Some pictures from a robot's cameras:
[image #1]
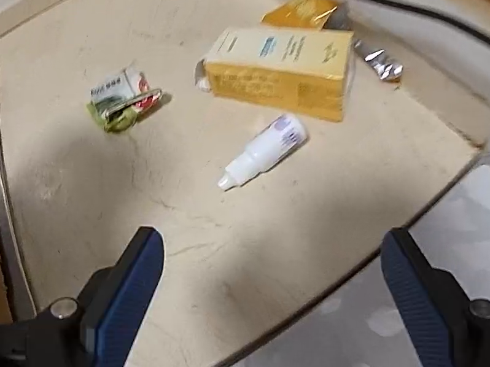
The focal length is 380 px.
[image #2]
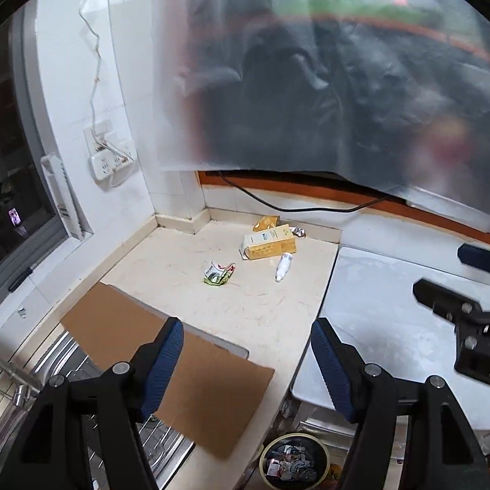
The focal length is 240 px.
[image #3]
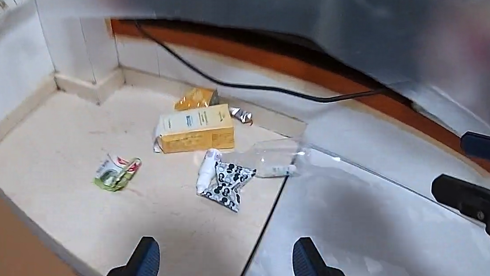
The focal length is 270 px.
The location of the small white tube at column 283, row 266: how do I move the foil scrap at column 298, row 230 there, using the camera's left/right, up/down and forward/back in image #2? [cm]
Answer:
5.8 to the left, 9.1 down, 9.5 back
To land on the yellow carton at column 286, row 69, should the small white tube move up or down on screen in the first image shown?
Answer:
up
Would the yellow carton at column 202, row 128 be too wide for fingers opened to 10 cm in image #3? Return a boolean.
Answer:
False
